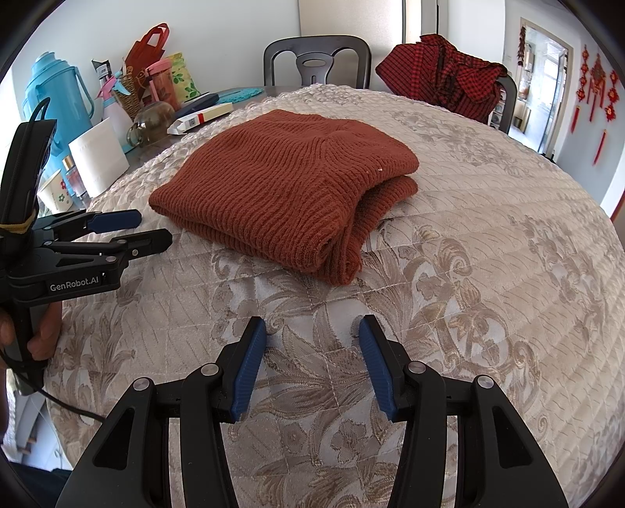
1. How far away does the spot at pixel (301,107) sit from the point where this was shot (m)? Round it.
Roughly 0.38 m from the viewpoint.
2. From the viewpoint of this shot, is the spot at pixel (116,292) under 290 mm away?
yes
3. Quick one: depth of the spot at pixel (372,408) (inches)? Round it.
Maybe 4 in.
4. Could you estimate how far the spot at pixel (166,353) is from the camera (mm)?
The camera is 114 mm from the spot at pixel (166,353).
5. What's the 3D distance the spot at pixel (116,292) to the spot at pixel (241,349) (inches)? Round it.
Close to 5 in.
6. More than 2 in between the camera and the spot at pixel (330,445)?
yes
